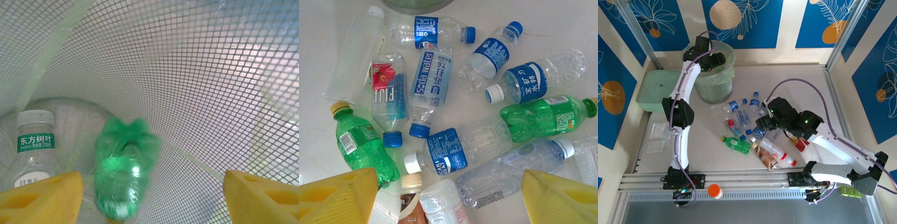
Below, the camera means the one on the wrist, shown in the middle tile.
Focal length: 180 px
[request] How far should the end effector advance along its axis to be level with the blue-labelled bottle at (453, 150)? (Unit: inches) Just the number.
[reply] 5.4
